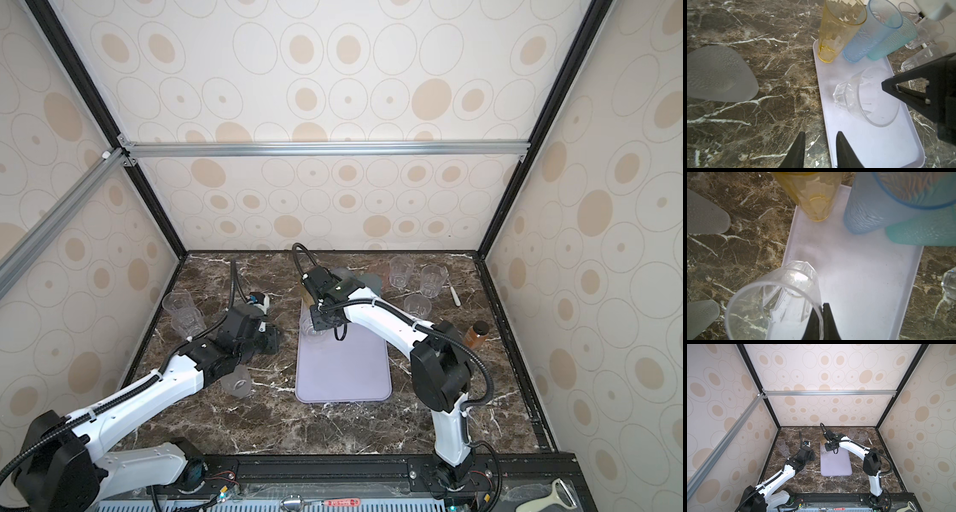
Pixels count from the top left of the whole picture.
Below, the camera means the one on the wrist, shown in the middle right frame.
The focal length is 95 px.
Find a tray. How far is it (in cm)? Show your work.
Pixel: (861, 273)
Opposite edges: (792, 220), (905, 311)
Size in pixels = sqrt((905 - 792)**2 + (311 - 220)**2) = 145 px
True size ~ 29.1 cm
Distance from the camera = focal length * true size / size in pixels = 95 * 29.1 / 145 = 19.1 cm
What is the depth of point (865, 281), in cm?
20.4
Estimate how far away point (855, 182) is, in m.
0.101
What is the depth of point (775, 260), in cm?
21.6
